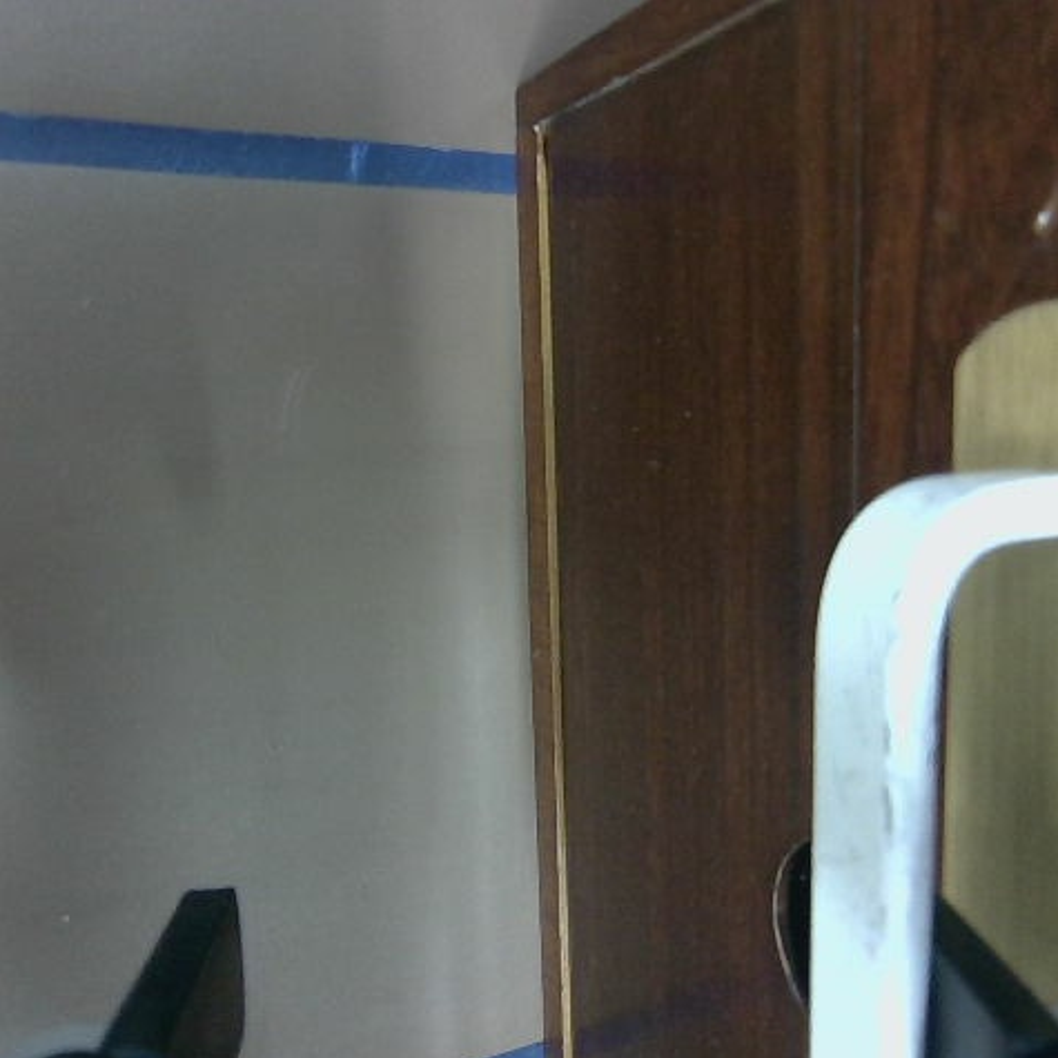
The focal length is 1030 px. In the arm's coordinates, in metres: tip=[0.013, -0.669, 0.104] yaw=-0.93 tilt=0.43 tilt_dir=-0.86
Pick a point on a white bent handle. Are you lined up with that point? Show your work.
White bent handle: at (909, 549)
Going straight down, the gripper lands at: (342, 738)
Offset right in the picture ≈ 0.021 m
Offset up in the picture ≈ 0.058 m
Picture right, in the arm's axes = (cos(yaw), sin(yaw)) = (cos(-0.93), sin(-0.93)) = (0.598, -0.802)
Picture up, in the arm's axes = (-sin(yaw), cos(yaw)) = (0.802, 0.598)
Move = offset right × picture right + offset up × picture up = 0.021 × (0.598, -0.802) + 0.058 × (0.802, 0.598) = (0.059, 0.018) m
Target = tip + move = (0.013, -0.669) + (0.059, 0.018) = (0.072, -0.651) m
Distance to move = √(0.059² + 0.018²) = 0.062 m
Lined up (within 0.02 m)? 0.062 ≥ 0.02, so no
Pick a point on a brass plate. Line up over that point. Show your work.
Brass plate: at (1056, 664)
Going straight down, the gripper lands at: (342, 738)
Offset right in the picture ≈ 0.045 m
Offset up in the picture ≈ 0.042 m
Picture right, in the arm's axes = (cos(yaw), sin(yaw)) = (cos(-0.93), sin(-0.93)) = (0.598, -0.802)
Picture up, in the arm's axes = (-sin(yaw), cos(yaw)) = (0.802, 0.598)
Move = offset right × picture right + offset up × picture up = 0.045 × (0.598, -0.802) + 0.042 × (0.802, 0.598) = (0.061, -0.011) m
Target = tip + move = (0.013, -0.669) + (0.061, -0.011) = (0.074, -0.680) m
Distance to move = √(0.061² + (-0.011)²) = 0.062 m
Lined up to begin with (within 0.02 m)? 0.062 ≥ 0.02, so no
